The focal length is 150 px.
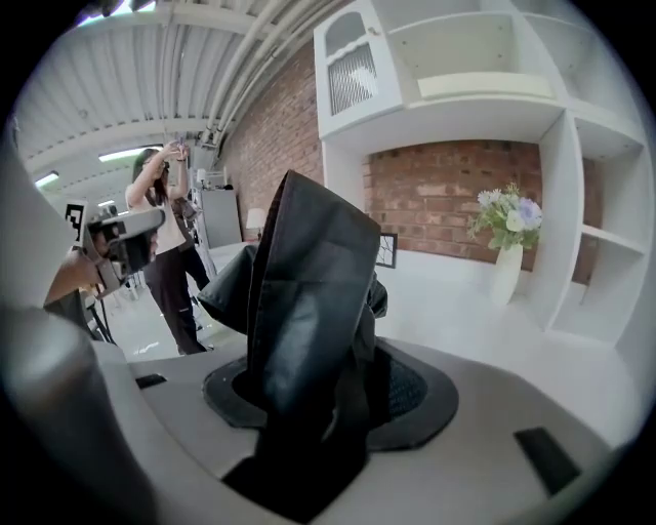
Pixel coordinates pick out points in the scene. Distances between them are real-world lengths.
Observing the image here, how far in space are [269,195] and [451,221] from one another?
1.518m

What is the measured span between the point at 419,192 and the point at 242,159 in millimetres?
2256

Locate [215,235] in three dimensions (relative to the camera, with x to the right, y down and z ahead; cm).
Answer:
(-163.9, -37.9, 191.3)

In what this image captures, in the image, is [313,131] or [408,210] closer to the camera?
[408,210]

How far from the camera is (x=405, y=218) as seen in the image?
0.641 metres

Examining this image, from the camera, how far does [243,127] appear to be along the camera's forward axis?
1.548 metres

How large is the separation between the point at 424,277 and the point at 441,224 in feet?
0.755

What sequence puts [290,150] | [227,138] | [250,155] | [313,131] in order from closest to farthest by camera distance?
[313,131]
[290,150]
[250,155]
[227,138]

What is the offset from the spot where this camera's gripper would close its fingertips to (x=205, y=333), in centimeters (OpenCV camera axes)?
(-135.6, 74.1, 122.8)

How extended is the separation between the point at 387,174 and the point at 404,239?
12.21 inches

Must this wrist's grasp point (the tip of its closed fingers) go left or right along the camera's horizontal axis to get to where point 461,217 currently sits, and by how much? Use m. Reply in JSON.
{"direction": "right", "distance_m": 0.519}

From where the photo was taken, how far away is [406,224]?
0.645m

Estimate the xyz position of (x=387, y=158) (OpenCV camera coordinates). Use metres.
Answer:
(0.268, -0.475, 0.607)

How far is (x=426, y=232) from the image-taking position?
0.591 metres

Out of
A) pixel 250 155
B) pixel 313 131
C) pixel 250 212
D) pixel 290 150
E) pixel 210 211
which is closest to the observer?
pixel 313 131

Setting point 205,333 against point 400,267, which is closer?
point 400,267

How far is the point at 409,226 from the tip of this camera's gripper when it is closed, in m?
0.679

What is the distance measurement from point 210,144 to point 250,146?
140.0cm

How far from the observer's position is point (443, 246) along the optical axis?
21.93 inches

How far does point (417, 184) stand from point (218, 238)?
7.955ft

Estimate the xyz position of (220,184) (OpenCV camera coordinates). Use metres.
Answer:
(-1.898, -1.357, 2.201)

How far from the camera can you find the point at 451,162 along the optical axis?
1.444ft

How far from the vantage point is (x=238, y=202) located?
2.158m

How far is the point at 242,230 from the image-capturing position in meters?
2.258

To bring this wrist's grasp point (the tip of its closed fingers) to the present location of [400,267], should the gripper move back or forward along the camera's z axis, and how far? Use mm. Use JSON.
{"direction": "forward", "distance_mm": 528}

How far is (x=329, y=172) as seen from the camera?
505 millimetres
